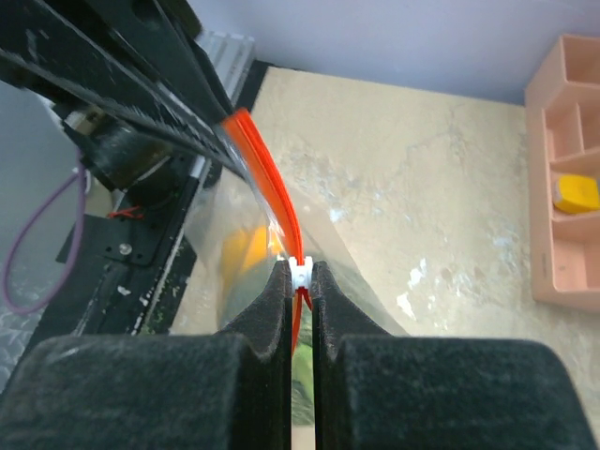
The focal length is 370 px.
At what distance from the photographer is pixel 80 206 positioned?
45.8 centimetres

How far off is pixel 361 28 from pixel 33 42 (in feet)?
1.65

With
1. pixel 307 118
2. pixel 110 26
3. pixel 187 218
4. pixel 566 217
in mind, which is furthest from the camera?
pixel 307 118

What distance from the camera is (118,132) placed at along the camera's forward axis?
0.34m

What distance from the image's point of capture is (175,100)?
0.443ft

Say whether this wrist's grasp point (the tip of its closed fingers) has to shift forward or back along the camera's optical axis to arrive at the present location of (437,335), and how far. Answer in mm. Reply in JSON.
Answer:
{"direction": "forward", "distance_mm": 249}

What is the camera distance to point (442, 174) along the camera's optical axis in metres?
0.48

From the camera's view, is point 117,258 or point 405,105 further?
point 405,105

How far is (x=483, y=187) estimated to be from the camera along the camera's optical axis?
47.3 cm

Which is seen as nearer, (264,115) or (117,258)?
(117,258)

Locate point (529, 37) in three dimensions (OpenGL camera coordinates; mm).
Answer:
(296, 255, -483)

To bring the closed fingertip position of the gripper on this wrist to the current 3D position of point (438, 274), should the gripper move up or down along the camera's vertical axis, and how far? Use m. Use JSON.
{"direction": "down", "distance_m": 0.036}

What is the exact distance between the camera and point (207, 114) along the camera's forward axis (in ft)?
0.46

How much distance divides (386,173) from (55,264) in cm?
42.4

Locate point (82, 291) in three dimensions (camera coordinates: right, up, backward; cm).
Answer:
(-25.7, -7.0, -41.9)

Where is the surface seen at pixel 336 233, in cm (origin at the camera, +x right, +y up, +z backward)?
(3.6, -0.5, -45.1)

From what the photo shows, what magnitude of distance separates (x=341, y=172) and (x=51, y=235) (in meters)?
0.37

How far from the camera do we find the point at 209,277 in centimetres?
43.1

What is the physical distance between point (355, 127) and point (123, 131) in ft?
0.99

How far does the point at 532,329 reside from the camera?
39.9cm

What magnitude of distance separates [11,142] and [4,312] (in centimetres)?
24.6

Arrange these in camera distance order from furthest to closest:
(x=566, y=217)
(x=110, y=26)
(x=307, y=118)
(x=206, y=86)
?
(x=307, y=118), (x=566, y=217), (x=206, y=86), (x=110, y=26)

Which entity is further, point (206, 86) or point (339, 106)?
point (339, 106)

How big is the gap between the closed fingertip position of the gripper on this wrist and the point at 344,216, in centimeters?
31.7

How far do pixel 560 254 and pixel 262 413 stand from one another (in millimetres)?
485

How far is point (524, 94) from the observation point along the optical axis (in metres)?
0.55

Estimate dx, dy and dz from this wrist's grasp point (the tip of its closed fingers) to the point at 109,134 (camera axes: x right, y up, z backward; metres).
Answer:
(-0.183, 0.105, -0.191)
